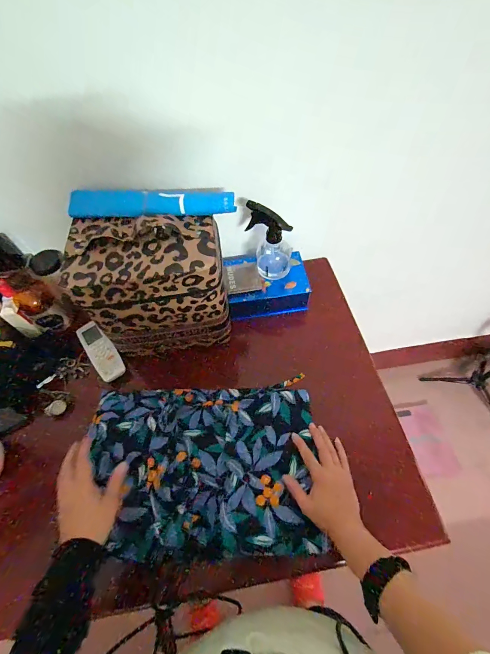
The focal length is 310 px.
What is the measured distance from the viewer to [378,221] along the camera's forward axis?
166.3 cm

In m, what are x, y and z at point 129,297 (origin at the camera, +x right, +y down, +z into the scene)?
(-0.180, -0.045, 0.486)

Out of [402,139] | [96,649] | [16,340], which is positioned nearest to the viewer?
[96,649]

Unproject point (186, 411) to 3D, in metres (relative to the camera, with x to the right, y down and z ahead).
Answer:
(-0.104, 0.150, 0.554)

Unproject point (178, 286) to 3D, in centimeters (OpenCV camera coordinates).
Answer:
(-10.2, -6.2, 47.9)

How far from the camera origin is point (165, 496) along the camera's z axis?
1.518 feet

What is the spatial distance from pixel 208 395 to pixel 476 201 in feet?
5.172

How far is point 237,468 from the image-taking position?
50.5 cm

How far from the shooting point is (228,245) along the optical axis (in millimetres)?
679

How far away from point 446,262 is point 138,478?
1728 mm

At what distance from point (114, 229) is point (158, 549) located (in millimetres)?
468

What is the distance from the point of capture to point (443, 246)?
1596mm

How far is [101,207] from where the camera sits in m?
0.524

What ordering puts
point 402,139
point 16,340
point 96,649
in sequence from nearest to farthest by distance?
point 96,649
point 16,340
point 402,139

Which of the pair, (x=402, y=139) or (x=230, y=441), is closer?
(x=230, y=441)

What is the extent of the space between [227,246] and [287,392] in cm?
33.3

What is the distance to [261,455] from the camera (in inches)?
20.26

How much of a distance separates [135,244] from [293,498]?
46.0 centimetres

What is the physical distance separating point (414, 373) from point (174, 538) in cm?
136.6

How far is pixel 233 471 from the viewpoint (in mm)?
505

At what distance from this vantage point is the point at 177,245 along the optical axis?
48.1 cm

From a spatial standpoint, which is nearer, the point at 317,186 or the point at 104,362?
the point at 104,362

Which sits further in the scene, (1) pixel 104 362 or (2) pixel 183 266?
(1) pixel 104 362
